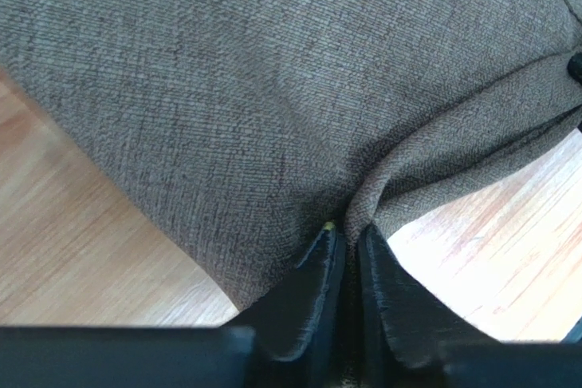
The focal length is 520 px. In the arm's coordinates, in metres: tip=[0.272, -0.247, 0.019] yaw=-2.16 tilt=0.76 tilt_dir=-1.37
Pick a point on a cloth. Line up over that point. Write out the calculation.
Cloth: at (292, 40)
Going straight down, the gripper lands at: (331, 221)
Error right in the image ≈ -0.014 m
Error up in the image ≈ 0.055 m
Image right, in the arm's axes = (cos(yaw), sin(yaw)) = (cos(-2.16), sin(-2.16)) = (-0.556, -0.831)
Image up, in the arm's axes = (-sin(yaw), cos(yaw)) = (0.831, -0.556)
Move = error right × image right + error up × image up = -0.014 × (-0.556, -0.831) + 0.055 × (0.831, -0.556) = (0.053, -0.019) m
Goal = tip + move = (0.272, -0.247) + (0.053, -0.019) = (0.325, -0.266) m
Distance to move = √(0.053² + (-0.019)²) = 0.056 m
Already lined up (within 0.02 m)? 0.056 ≥ 0.02, so no
